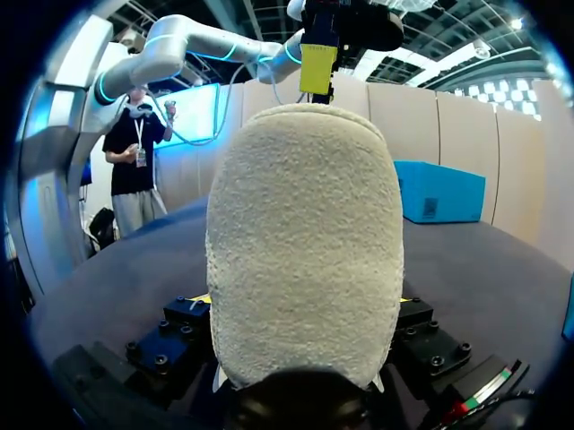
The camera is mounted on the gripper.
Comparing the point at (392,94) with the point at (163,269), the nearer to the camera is the point at (163,269).
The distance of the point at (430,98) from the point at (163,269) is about 2.4 meters.
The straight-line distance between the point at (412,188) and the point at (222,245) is 0.4 meters.
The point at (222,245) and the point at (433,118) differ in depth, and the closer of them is the point at (222,245).
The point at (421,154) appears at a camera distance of 1.6 meters.
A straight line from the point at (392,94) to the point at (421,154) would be 0.7 meters long.
